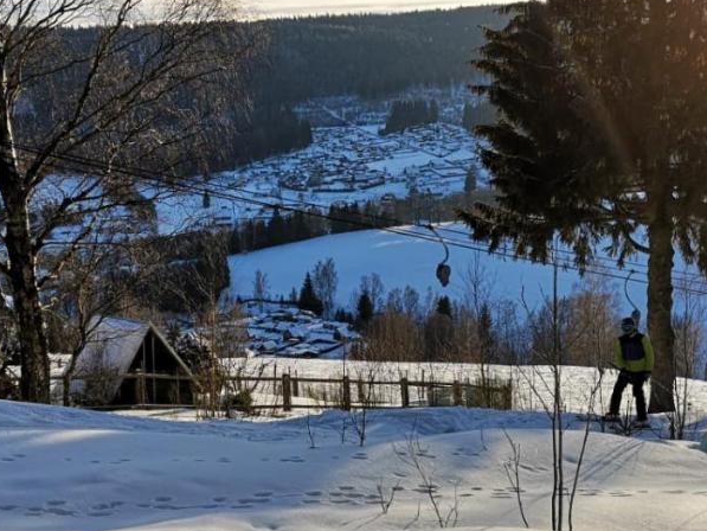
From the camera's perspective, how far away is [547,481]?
732cm

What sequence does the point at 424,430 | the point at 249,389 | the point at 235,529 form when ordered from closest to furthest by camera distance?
1. the point at 235,529
2. the point at 424,430
3. the point at 249,389

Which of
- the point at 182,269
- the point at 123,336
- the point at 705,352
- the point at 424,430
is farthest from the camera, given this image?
the point at 705,352

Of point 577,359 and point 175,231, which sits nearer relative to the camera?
point 175,231

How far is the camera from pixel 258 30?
1310 cm

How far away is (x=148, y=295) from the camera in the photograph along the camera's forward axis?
14840 millimetres

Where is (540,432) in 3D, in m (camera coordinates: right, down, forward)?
(1.79, 1.62, 9.58)

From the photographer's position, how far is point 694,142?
1582 cm

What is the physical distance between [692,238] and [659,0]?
3932 millimetres

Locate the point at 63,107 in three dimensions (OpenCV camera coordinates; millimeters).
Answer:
(-4048, -2208, 12968)

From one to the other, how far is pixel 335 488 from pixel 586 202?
1078 centimetres

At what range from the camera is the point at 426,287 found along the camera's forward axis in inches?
3199

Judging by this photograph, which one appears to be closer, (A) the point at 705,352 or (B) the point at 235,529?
(B) the point at 235,529

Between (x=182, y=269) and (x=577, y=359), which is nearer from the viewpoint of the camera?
(x=182, y=269)

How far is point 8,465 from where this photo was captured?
21.7ft

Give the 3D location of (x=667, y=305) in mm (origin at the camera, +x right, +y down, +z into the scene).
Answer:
(5096, 658, 16508)

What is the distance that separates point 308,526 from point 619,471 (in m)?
3.59

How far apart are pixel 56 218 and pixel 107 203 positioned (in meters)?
0.73

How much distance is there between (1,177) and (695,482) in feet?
29.7

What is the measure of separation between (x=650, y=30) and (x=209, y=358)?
10816 mm

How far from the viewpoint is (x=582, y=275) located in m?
13.4

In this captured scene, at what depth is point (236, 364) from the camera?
1074 inches

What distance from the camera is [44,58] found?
1267 cm
